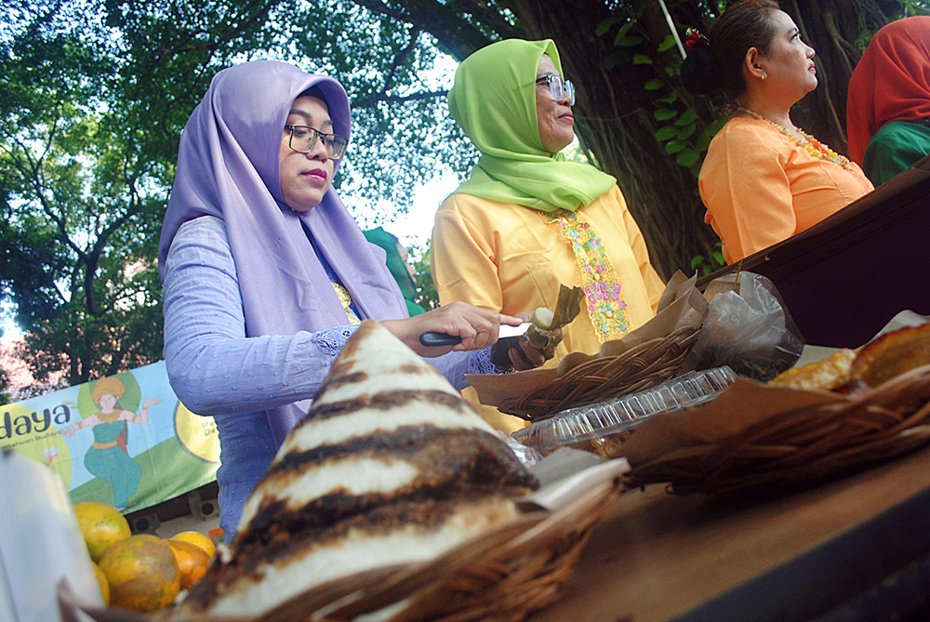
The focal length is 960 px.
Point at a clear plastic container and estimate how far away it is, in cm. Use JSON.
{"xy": [623, 413], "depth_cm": 106.0}
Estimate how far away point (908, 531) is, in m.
0.656
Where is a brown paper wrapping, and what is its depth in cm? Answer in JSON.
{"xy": [656, 328], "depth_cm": 112.0}
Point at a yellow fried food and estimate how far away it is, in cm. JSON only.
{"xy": [819, 373], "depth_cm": 82.9}
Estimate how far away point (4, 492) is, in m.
0.690
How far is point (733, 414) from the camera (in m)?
0.729
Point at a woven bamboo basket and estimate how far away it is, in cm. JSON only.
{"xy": [605, 377], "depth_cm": 108.6}
